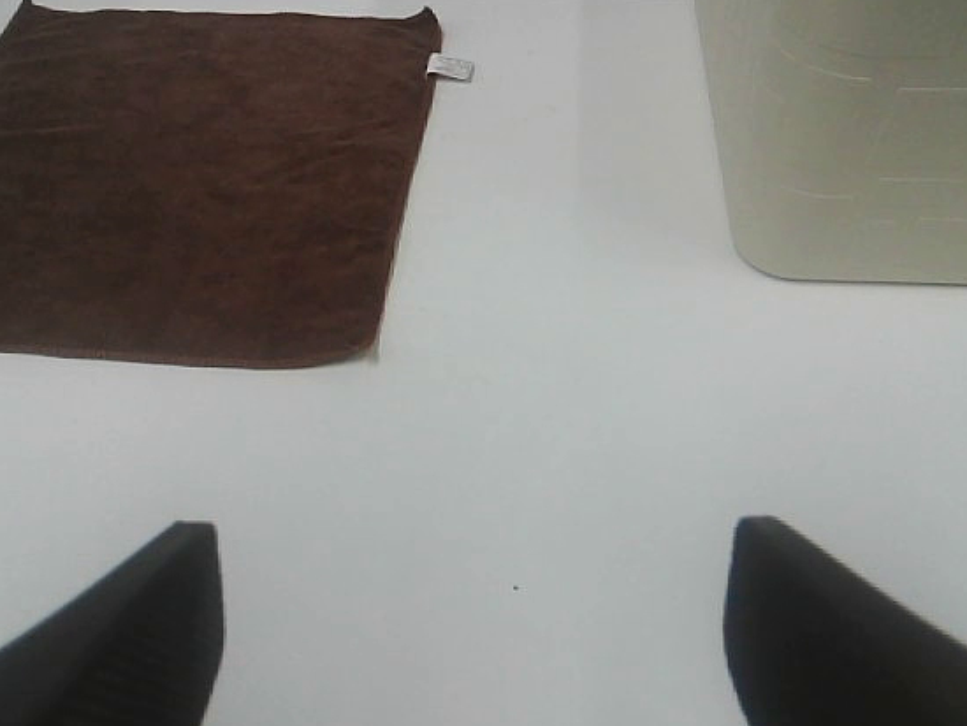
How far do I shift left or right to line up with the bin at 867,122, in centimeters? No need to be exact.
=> 18 centimeters to the right
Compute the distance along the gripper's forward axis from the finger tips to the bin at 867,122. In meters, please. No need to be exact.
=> 0.29 meters
